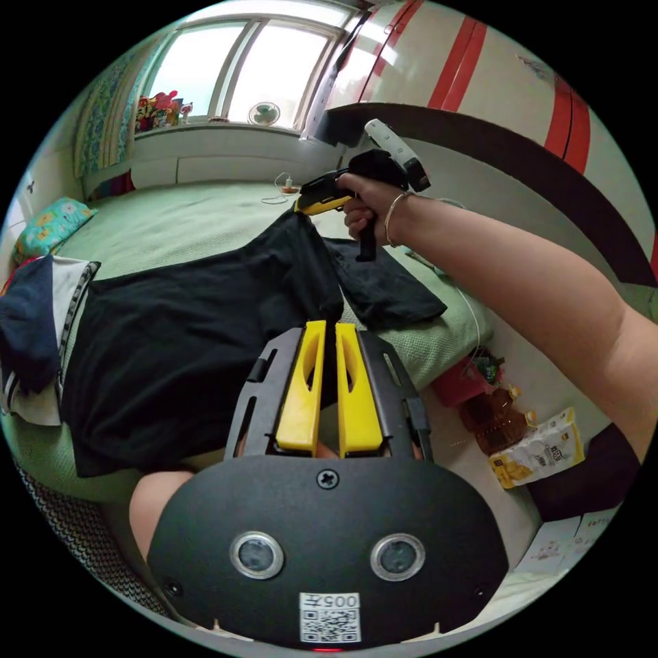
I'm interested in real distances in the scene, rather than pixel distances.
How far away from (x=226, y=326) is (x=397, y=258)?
2.197ft

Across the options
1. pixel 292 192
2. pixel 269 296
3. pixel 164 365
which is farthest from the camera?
pixel 292 192

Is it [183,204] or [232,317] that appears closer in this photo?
[232,317]

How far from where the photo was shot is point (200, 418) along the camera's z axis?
0.21 meters

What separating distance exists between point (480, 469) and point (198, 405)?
154.6 centimetres

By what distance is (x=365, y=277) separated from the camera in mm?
502

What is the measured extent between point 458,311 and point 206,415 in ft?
2.54

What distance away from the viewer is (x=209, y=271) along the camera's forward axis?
0.38m

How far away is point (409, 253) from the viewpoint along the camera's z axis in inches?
30.70

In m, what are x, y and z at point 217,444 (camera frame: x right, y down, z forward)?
(-0.160, 0.152, 0.211)

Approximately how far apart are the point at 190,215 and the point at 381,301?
0.84m

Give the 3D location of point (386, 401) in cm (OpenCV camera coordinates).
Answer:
(2.2, 2.8, 7.5)

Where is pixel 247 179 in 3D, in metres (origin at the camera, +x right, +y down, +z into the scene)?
(-0.740, -1.342, 1.244)

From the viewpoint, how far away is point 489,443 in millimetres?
898

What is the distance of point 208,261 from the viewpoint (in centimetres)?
40.4

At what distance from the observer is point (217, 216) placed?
61.7 cm

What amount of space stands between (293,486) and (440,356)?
0.53 meters

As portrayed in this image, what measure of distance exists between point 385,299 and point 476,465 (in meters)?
1.31

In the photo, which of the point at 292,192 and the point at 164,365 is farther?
the point at 292,192

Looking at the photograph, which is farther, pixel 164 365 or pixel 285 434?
pixel 164 365

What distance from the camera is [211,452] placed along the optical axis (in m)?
0.21

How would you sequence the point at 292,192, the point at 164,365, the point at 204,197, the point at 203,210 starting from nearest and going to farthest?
1. the point at 164,365
2. the point at 203,210
3. the point at 204,197
4. the point at 292,192

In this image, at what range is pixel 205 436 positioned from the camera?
20.6 centimetres
